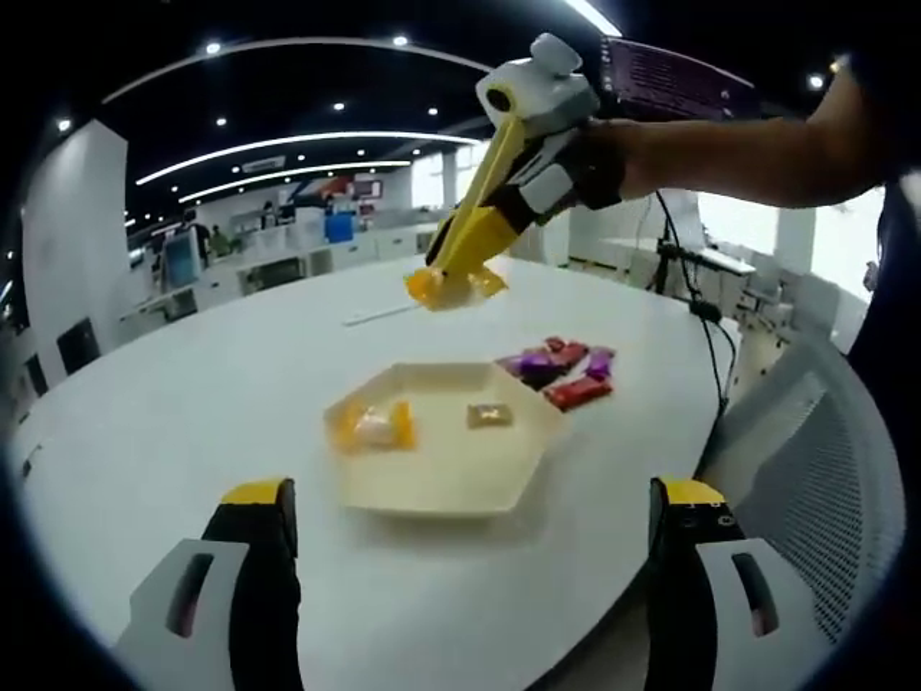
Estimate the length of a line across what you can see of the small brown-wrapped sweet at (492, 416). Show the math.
True size ≈ 4.7 cm
Edges: (466, 416), (513, 416)
Size in pixels = 513 − 466 = 47 px
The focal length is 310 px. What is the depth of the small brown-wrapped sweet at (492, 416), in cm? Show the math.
Depth = focal length × true size / size in pixels = 310 × 4.7 / 47 = 31.0 cm
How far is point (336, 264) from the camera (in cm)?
222.1
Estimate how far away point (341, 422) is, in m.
0.274
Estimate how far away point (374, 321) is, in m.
0.573
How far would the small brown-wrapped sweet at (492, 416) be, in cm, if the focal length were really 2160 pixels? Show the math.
Depth = focal length × true size / size in pixels = 2160 × 4.7 / 47 = 216.0 cm
